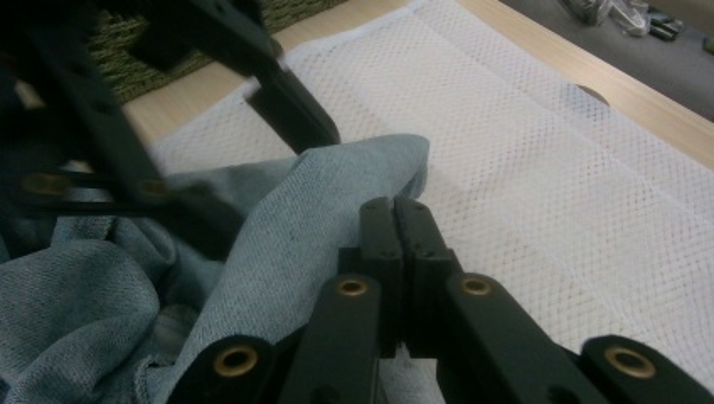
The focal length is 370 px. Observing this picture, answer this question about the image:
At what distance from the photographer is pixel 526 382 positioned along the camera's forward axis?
4.8cm

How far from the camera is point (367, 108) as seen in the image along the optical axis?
31.2cm

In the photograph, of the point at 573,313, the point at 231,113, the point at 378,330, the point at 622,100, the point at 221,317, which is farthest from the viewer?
the point at 622,100

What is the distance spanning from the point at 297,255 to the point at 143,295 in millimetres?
117

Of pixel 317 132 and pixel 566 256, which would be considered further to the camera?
pixel 566 256

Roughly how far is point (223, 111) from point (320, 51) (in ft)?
0.375

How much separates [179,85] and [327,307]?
0.963 ft

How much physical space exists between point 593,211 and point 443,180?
12.1 centimetres

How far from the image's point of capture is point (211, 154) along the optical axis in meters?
0.262

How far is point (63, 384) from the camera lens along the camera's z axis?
13.0cm

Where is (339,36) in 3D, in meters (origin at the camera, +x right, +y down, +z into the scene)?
(-0.017, -0.162, 0.358)

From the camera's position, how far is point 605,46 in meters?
1.738

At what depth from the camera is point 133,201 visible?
116 millimetres

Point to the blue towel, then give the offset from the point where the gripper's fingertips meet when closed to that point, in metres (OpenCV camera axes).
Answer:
[278, 244], offset (-0.029, 0.005, -0.017)

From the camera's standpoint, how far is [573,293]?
0.796ft

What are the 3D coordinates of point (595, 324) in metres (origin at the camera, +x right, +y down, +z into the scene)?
(0.153, 0.079, 0.233)

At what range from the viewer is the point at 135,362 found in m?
0.157

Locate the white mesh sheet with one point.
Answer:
[546, 169]

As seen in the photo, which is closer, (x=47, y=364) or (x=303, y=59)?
(x=47, y=364)
